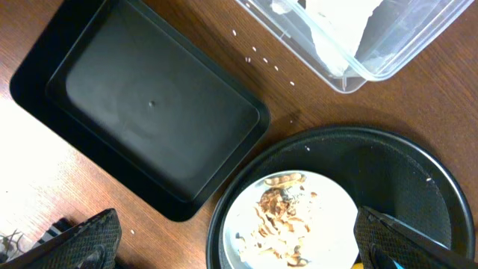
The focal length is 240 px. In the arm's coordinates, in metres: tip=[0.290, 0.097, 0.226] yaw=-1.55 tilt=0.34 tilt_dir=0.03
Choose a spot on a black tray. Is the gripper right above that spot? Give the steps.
Black tray: pixel (116, 82)
Where the gripper would land: (239, 140)
Error right in the picture ≈ -0.164 m
Error up in the picture ≈ 0.076 m
Picture right, in the arm's axes = (cos(yaw), sin(yaw)) = (cos(-1.55), sin(-1.55)) = (0.021, -1.000)
Picture up, in the arm's axes = (-sin(yaw), cos(yaw)) = (1.000, 0.021)
Move = error right * picture right + error up * picture up = -0.164 * (0.021, -1.000) + 0.076 * (1.000, 0.021) = (0.073, 0.166) m
New position = tip + move = (0.290, 0.097) + (0.073, 0.166) = (0.363, 0.263) m
Distance to move = sqrt(0.073^2 + 0.166^2) = 0.181 m
Lined up (within 0.02 m)? 0.181 >= 0.02, so no
